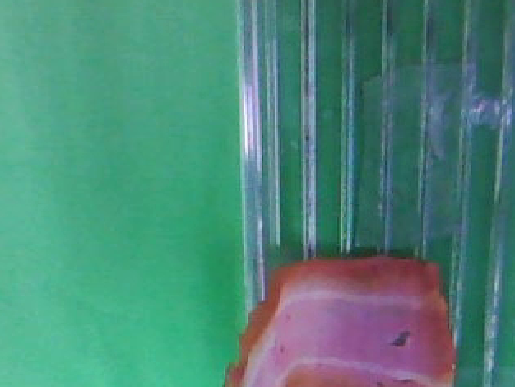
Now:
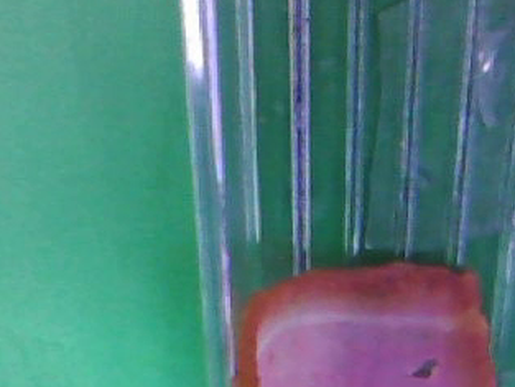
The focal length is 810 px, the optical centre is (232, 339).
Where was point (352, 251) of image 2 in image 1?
[346, 248]
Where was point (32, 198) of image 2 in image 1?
[116, 206]
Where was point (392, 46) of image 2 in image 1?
[372, 103]
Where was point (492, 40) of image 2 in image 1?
[439, 100]
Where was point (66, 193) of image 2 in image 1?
[141, 203]
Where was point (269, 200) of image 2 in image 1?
[286, 209]
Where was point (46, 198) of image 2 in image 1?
[127, 206]
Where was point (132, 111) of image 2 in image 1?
[191, 145]
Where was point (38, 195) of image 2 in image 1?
[121, 204]
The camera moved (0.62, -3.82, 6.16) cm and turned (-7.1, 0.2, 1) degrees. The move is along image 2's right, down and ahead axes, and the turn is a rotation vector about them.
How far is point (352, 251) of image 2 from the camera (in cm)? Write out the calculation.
Match in image 1: (346, 248)
Lens distortion: small
Corrected for the turn = (346, 248) rotated by (7.1, -0.2, -1) degrees = (343, 142)
Disparity in y = 142 − 251 = -109 px
Pixels from centre = 142 − 339 = -197 px
Depth = (focal length × move down − pixels from centre × move ahead) ÷ disparity = (810 × (-3.82) − (-197) × 6.16) ÷ (-109) = (-3094.2 − (-1213.52)) ÷ (-109) = -1880.68 ÷ (-109) = 17.3 cm
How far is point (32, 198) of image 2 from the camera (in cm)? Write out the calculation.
Match in image 1: (116, 206)
Lens distortion: small
Corrected for the turn = (116, 206) rotated by (7.1, -0.2, -1) degrees = (106, 102)
Disparity in y = 102 − 198 = -96 px
Pixels from centre = 102 − 339 = -237 px
Depth = (focal length × move down − pixels from centre × move ahead) ÷ disparity = (810 × (-3.82) − (-237) × 6.16) ÷ (-96) = (-3094.2 − (-1459.92)) ÷ (-96) = -1634.28 ÷ (-96) = 17.0 cm
